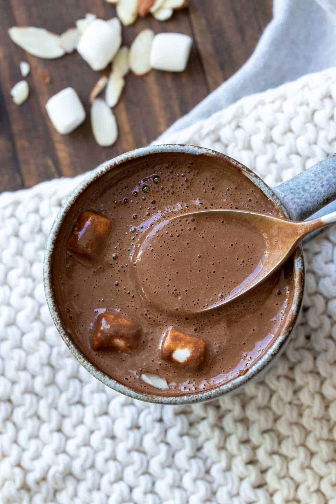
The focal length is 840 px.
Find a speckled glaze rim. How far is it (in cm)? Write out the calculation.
Position in the image: (104, 376)
Edge pixels: (87, 176), (247, 382)
Span in the image = √((247 − 87)² + (382 − 176)²) = 261 px
Real span ≈ 7.7 cm
Distance from the camera = focal length × real span ÷ span in the image = 840 × 7.7 ÷ 261 = 24.8 cm
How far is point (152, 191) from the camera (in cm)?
25.8
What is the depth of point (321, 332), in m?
0.284
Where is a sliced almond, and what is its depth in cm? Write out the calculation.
Position in the image: (37, 42)
Edge pixels: (8, 30), (64, 52)
Span in the image = √((64 − 8)² + (52 − 30)²) = 60 px
Real span ≈ 2.4 cm
Distance from the camera = focal length × real span ÷ span in the image = 840 × 2.4 ÷ 60 = 33.6 cm
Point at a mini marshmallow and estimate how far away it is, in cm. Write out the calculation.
Position in the image: (99, 44)
Edge pixels: (90, 66), (108, 22)
Span in the image = √((108 − 90)² + (66 − 22)²) = 48 px
Real span ≈ 1.9 cm
Distance from the camera = focal length × real span ÷ span in the image = 840 × 1.9 ÷ 48 = 33.2 cm
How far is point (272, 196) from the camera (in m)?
0.245
